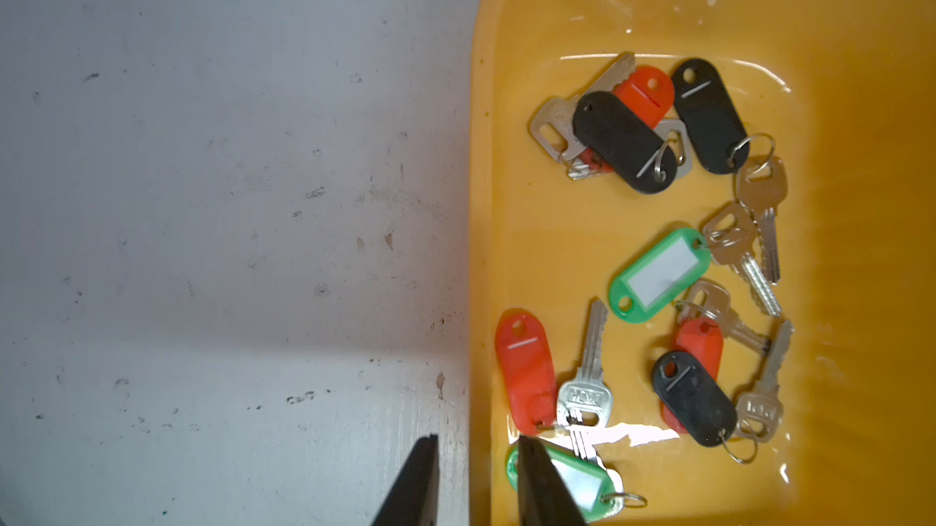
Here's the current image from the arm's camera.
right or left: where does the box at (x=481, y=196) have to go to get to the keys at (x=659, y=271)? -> Right
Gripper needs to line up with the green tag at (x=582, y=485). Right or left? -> Right
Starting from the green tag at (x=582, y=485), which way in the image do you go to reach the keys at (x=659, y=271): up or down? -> Up
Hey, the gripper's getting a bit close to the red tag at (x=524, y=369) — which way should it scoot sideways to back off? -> Left
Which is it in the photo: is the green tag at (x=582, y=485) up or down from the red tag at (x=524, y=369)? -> Down
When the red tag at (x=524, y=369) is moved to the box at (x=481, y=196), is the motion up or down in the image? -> Up
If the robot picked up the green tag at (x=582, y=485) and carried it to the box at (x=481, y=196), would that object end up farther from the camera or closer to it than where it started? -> Closer
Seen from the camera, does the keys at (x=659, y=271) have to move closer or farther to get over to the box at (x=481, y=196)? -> Closer
